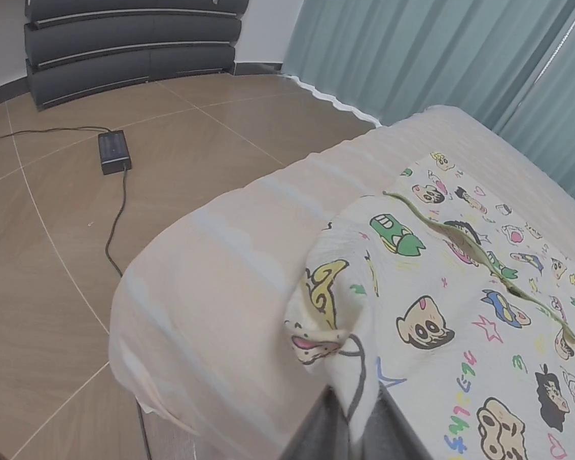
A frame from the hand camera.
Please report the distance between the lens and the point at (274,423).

0.123 m

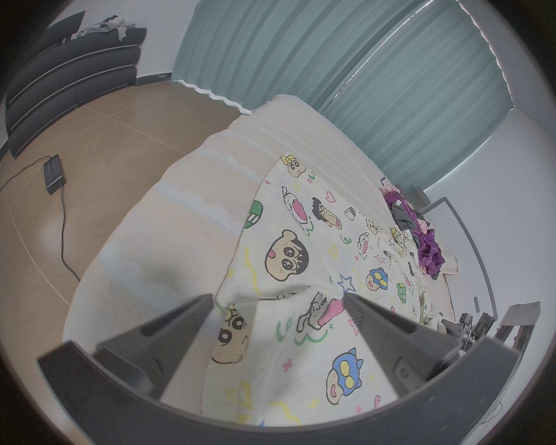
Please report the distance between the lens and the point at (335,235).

0.201 m

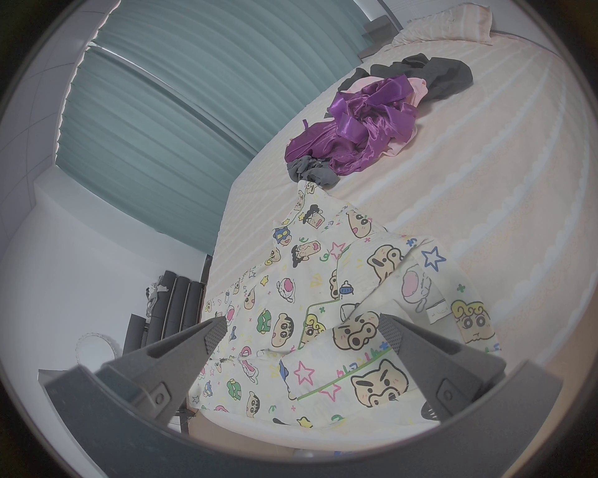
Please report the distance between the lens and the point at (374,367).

0.106 m

